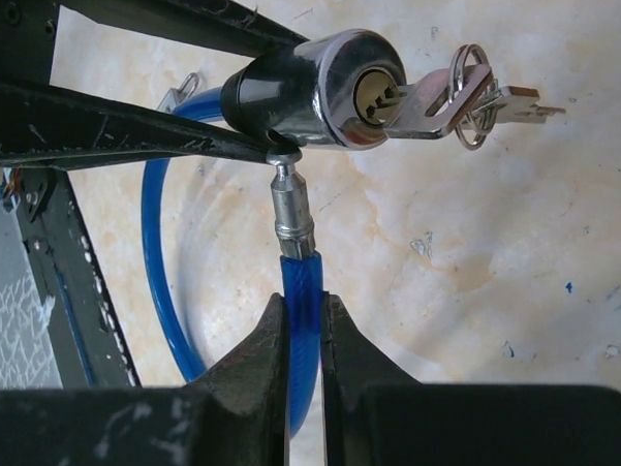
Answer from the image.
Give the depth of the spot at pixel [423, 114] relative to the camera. 8.2 centimeters
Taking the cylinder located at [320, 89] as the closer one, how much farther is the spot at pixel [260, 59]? 2.4 centimeters
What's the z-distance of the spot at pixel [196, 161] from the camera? 31.2 centimeters
